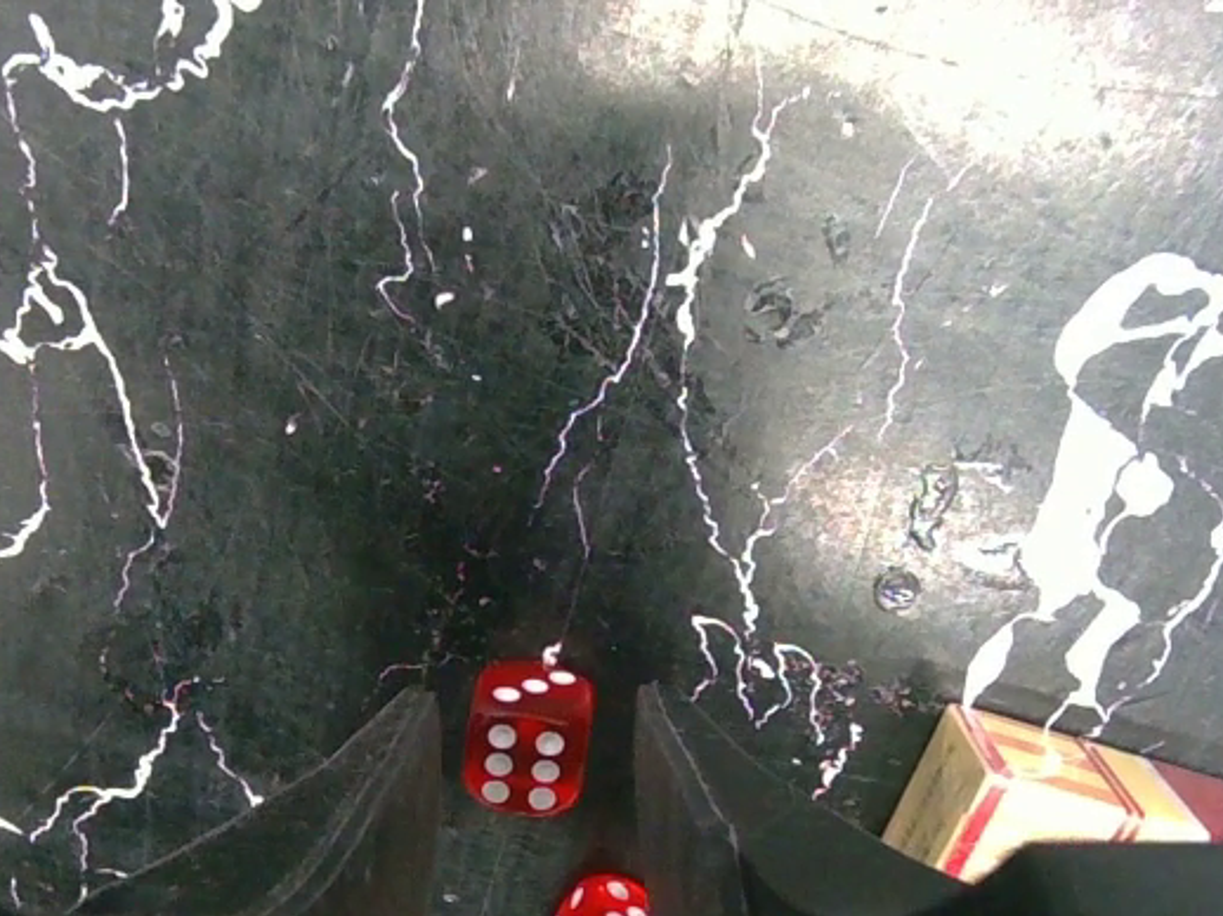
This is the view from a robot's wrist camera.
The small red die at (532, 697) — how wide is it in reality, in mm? 18 mm.
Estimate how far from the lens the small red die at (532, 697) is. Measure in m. 0.152 m.
